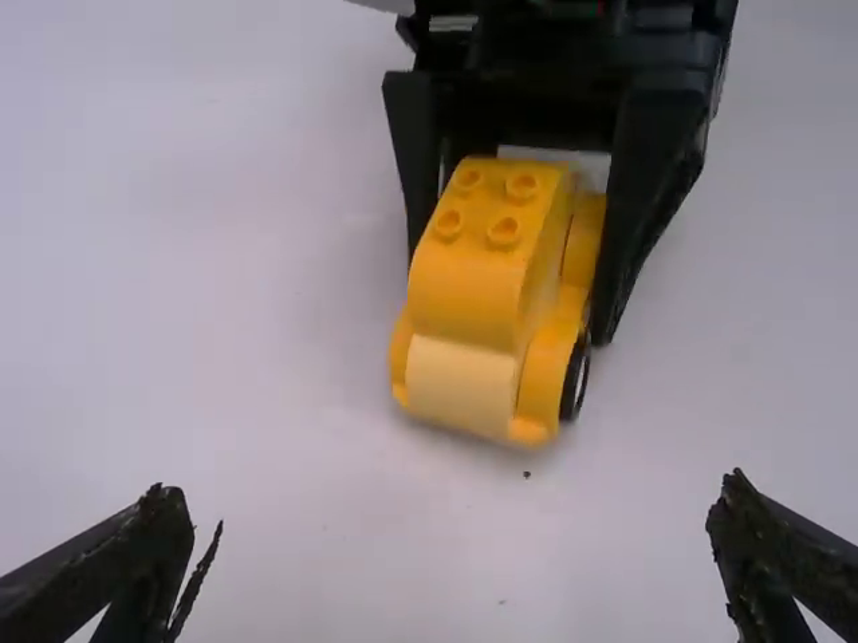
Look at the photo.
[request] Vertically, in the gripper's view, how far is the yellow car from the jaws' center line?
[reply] 2.0 centimetres up
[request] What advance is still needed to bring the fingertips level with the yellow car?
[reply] ~5.6 centimetres
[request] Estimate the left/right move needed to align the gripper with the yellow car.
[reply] 0.8 centimetres right
